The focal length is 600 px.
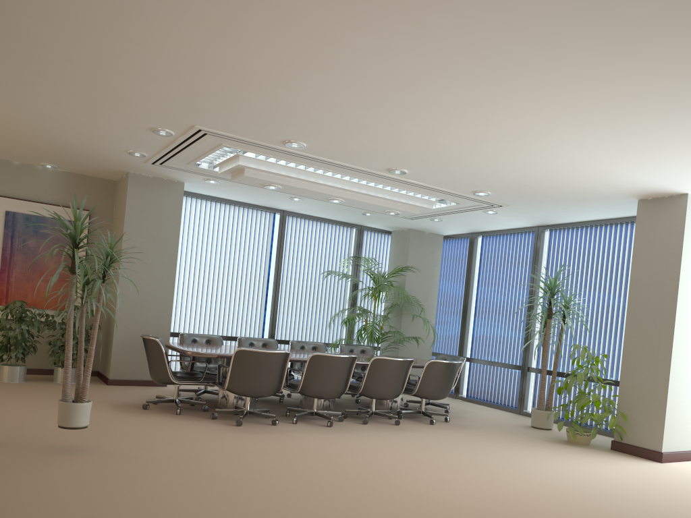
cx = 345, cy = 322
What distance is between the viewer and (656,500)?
504 centimetres

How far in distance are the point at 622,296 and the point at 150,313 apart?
6.72 m

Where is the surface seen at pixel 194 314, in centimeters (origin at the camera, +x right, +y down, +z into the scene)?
(-249, -13, 978)

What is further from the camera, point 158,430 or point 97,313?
point 158,430

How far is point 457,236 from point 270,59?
747 cm

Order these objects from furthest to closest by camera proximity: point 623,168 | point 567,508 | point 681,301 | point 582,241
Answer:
point 582,241 > point 681,301 > point 623,168 > point 567,508

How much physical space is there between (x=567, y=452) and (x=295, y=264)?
5808mm

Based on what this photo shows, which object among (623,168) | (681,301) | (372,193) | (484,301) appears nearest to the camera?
(623,168)

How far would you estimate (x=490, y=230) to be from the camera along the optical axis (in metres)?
10.4

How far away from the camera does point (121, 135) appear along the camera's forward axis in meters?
6.58

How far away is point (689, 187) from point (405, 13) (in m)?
4.53

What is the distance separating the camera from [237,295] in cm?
1015

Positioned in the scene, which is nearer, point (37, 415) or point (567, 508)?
point (567, 508)

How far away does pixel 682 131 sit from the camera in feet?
15.8

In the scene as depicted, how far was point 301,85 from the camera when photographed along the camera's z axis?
461cm

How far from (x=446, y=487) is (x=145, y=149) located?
17.0 ft

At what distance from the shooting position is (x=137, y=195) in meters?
8.48

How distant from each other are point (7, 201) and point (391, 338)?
6.22 meters

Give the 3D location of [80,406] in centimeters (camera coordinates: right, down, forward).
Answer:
(-209, 66, 470)

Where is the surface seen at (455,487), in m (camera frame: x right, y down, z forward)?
(0.88, 1.34, 4.80)

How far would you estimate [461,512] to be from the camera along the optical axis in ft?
13.7

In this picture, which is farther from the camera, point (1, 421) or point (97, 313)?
point (1, 421)

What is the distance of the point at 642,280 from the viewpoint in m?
7.05
